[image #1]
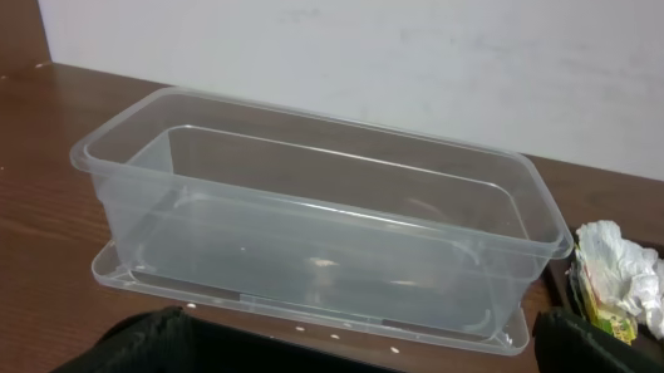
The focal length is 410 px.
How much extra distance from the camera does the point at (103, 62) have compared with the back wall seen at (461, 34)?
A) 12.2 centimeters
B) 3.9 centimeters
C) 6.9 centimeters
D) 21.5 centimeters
A

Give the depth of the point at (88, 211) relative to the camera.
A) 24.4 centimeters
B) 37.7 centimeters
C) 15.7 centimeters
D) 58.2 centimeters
B

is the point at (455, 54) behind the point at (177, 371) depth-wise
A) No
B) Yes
B

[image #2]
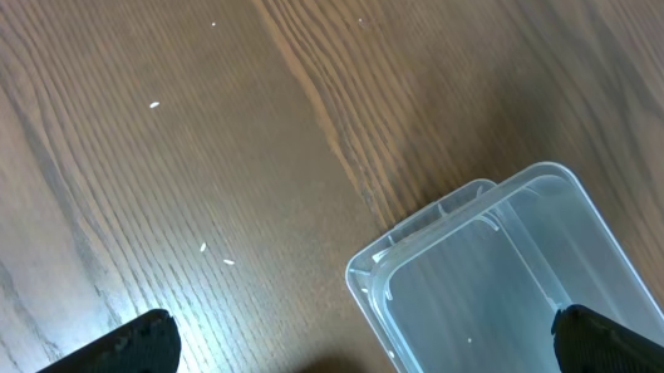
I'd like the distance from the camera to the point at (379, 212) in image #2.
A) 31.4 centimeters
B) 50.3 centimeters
A

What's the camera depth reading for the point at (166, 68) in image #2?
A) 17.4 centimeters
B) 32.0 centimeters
B

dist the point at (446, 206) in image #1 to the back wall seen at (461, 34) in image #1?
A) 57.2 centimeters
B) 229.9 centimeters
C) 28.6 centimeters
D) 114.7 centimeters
C

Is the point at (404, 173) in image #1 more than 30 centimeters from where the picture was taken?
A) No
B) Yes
B

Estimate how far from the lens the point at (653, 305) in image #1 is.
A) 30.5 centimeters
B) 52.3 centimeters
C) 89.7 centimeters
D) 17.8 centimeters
A

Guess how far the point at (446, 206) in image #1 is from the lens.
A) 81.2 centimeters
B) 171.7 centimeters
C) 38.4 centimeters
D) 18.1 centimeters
C

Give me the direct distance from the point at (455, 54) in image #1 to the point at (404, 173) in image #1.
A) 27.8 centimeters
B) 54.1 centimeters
A

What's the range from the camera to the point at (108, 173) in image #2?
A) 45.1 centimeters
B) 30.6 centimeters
B

